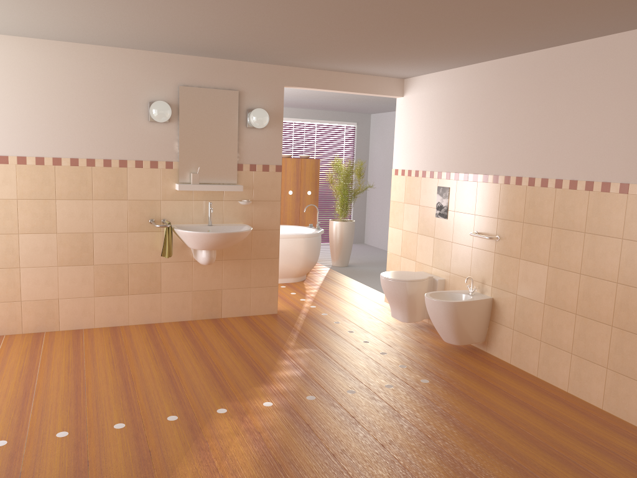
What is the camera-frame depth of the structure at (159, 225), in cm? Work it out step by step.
Edge pixels: (149, 220), (170, 226)
True size across the view ≈ 18.0 cm
Size in the image = √((170 − 149)² + (226 − 220)²) = 22 px
Focal length ≈ 550 px
Depth = focal length × true size ÷ size in the image = 550 × 18.0 ÷ 22 = 450.0 cm
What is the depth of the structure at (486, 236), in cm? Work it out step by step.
Edge pixels: (469, 233), (499, 238)
True size across the view ≈ 23.9 cm
Size in the image = √((499 − 469)² + (238 − 233)²) = 30 px
Depth = focal length × true size ÷ size in the image = 550 × 23.9 ÷ 30 = 438.2 cm
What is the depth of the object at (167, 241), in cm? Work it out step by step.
Edge pixels: (167, 220), (166, 257)
True size across the view ≈ 30.8 cm
Size in the image = √((167 − 166)² + (257 − 220)²) = 37 px
Depth = focal length × true size ÷ size in the image = 550 × 30.8 ÷ 37 = 457.8 cm
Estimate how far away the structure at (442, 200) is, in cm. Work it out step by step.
Edge pixels: (443, 186), (441, 218)
True size across the view ≈ 27.9 cm
Size in the image = √((443 − 441)² + (218 − 186)²) = 32 px
Depth = focal length × true size ÷ size in the image = 550 × 27.9 ÷ 32 = 479.5 cm
